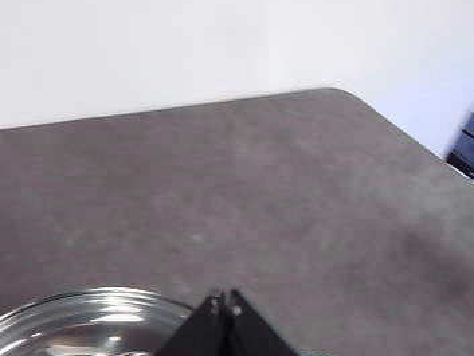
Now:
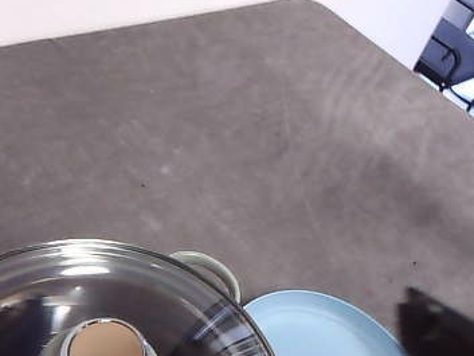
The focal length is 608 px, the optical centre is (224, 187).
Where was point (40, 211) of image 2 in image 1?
[80, 270]
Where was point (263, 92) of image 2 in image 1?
[293, 171]
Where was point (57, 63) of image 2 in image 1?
[102, 139]
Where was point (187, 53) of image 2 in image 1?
[222, 133]
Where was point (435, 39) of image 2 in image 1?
[467, 133]
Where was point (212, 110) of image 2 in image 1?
[244, 186]
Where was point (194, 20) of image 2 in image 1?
[230, 105]
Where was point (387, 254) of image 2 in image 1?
[410, 329]
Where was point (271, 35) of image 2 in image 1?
[302, 120]
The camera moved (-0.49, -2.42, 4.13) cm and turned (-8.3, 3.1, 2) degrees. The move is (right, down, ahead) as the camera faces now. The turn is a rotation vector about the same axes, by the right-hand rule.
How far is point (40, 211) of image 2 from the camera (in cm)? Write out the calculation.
In image 1: (80, 270)
Lens distortion: small
Corrected for the turn = (80, 270) rotated by (8.3, -3.1, -2) degrees = (48, 188)
Disparity in y = 188 − 211 = -23 px
Pixels from centre = 188 − 187 = 1 px
Depth = (focal length × move down − pixels from centre × move ahead) ÷ disparity = (608 × (-2.42) − 1 × 4.13) ÷ (-23) = (-1471.36 − 4.13) ÷ (-23) = -1475.49 ÷ (-23) = 64.2 cm
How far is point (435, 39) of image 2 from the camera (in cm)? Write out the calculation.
In image 1: (467, 133)
Lens distortion: small
Corrected for the turn = (467, 133) rotated by (8.3, -3.1, -2) degrees = (431, 36)
Disparity in x = 431 − 435 = -4 px, too small to triangulate
Estimated depth ≈ 215.4 cm
